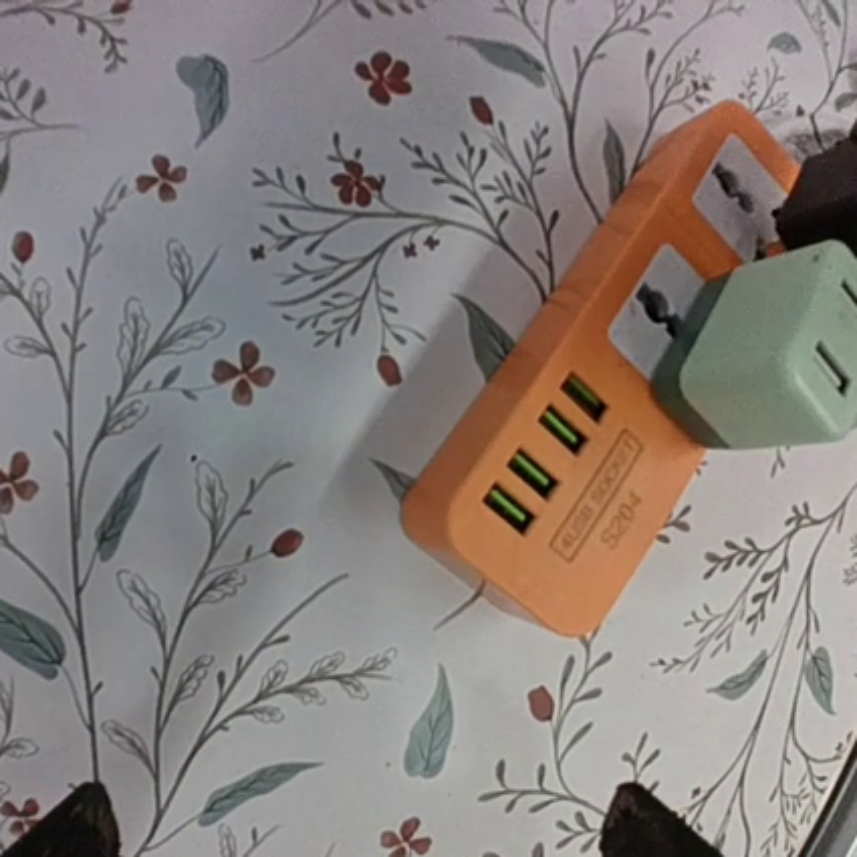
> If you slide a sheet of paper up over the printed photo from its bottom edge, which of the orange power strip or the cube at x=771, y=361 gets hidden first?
The orange power strip.
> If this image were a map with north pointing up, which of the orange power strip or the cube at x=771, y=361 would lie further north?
The cube.
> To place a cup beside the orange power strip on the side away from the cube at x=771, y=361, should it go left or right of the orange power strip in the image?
Left.
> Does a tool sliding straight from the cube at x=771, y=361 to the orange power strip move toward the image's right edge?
No.
